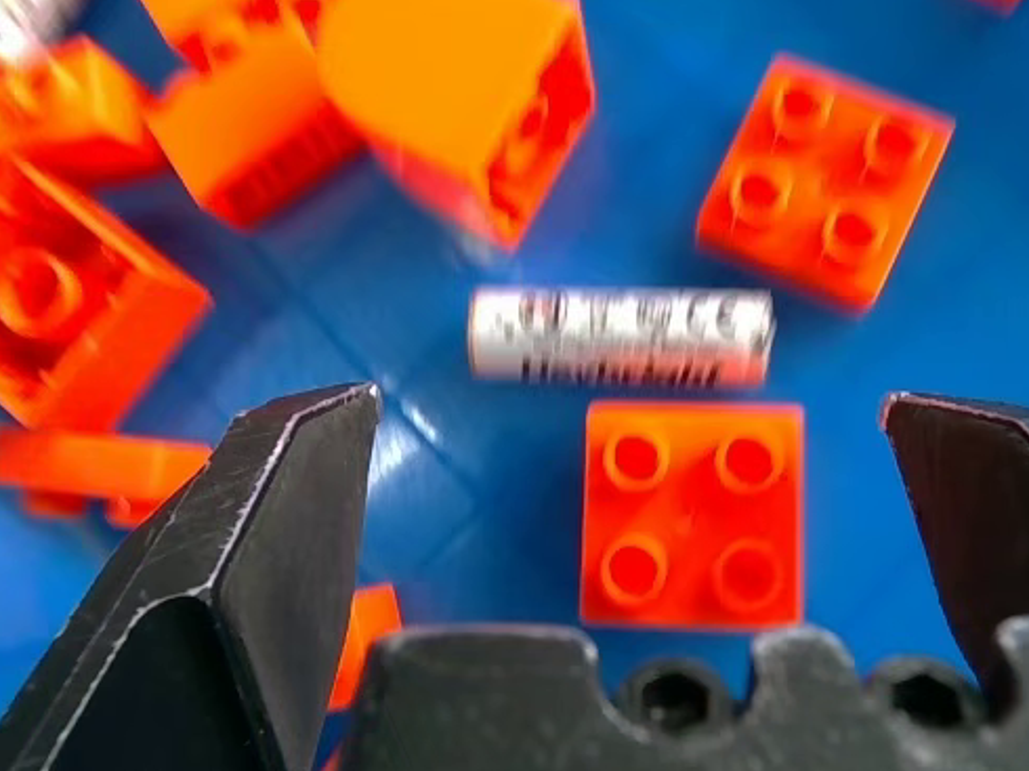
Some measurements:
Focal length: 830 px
Question: distance camera the orange brick near column 696, row 511
I need it in cm. Tell me briefly.
Answer: Close to 11.7 centimetres.

Question: How much is the width of the orange brick near column 696, row 511 in cm? Tell me briefly.
Answer: The orange brick near column 696, row 511: about 3.1 centimetres.

